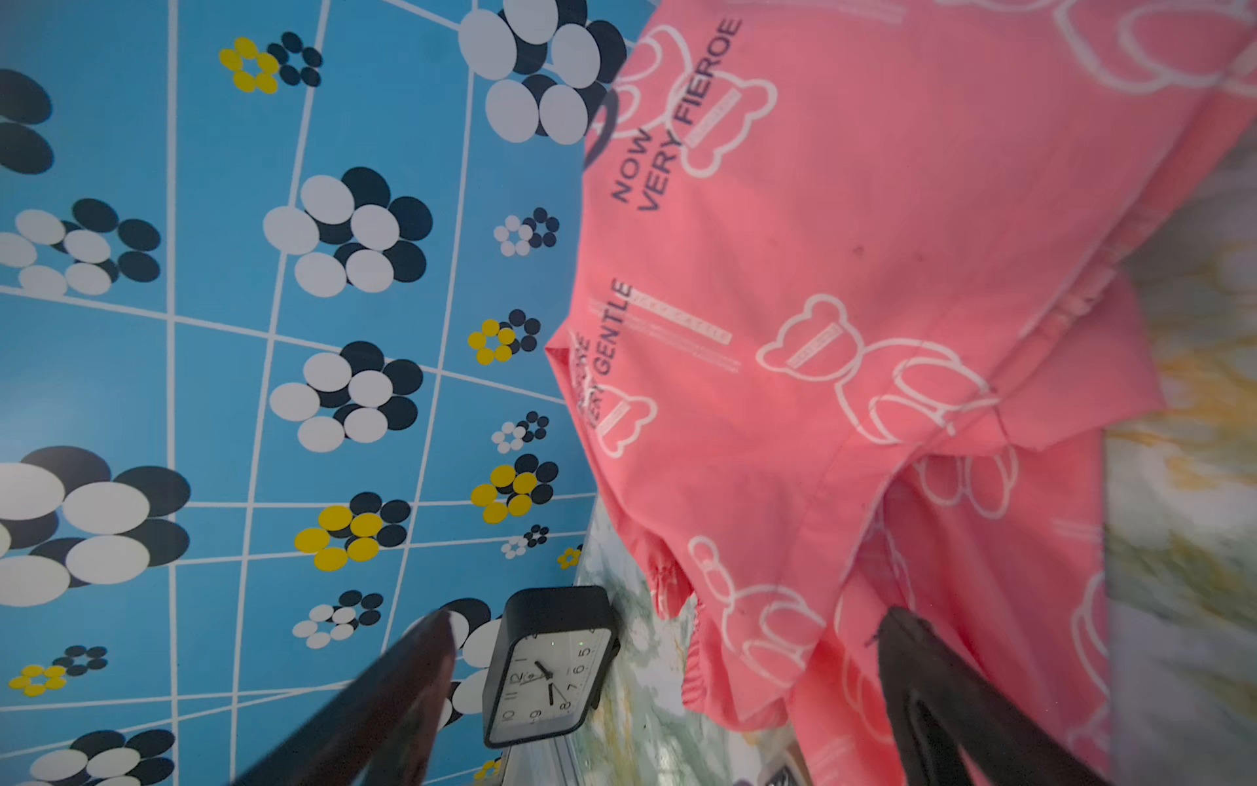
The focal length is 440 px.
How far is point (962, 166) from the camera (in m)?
0.113
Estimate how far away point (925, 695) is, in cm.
7.9
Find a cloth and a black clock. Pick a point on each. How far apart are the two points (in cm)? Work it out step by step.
Cloth: pixel (879, 184), depth ≈ 12.0 cm
Black clock: pixel (556, 648), depth ≈ 39.0 cm
Difference in the image plane ≈ 31.2 cm
Depth difference = 39.0 - 12.0 = 27.0 cm
Total distance = √(difference in the image plane² + depth difference²) = √(31.2² + 27.0²) = 41.3 cm
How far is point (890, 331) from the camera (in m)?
0.136
